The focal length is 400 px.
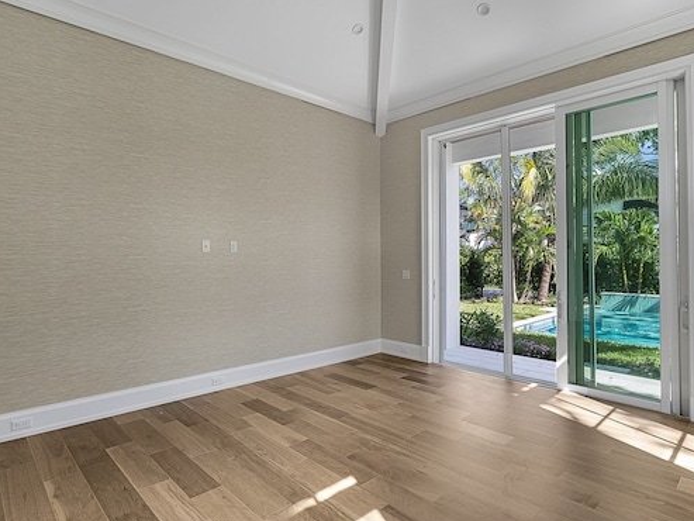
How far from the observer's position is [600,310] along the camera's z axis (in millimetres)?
3738

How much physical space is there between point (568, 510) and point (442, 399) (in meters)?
1.72

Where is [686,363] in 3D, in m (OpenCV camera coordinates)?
(2.82, 0.86, 3.29)

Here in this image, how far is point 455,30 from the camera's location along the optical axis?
3.91 meters

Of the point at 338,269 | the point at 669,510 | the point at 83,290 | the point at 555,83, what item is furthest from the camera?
the point at 338,269

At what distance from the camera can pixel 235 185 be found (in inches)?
167

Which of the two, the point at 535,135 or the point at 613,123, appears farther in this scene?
the point at 535,135

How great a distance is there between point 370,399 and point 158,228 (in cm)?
251

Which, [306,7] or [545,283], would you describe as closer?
[306,7]

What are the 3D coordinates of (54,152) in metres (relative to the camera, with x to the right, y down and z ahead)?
(-2.26, -0.84, 3.17)

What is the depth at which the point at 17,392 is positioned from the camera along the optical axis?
9.99 feet

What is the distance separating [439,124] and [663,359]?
3.38 meters

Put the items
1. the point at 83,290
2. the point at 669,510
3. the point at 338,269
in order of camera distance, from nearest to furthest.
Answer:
the point at 669,510
the point at 83,290
the point at 338,269

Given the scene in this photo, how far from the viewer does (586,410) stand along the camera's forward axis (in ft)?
11.3

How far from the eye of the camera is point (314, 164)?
16.2 feet

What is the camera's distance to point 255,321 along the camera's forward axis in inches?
173

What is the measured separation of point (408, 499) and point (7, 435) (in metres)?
2.89

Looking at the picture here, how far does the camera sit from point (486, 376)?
4480mm

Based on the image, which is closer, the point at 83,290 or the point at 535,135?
the point at 83,290

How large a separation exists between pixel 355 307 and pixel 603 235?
9.77 feet

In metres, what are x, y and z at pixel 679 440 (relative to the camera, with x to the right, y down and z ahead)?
(2.38, 1.28, 2.85)

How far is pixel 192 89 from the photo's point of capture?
3.92m

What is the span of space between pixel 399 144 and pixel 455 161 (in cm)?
81
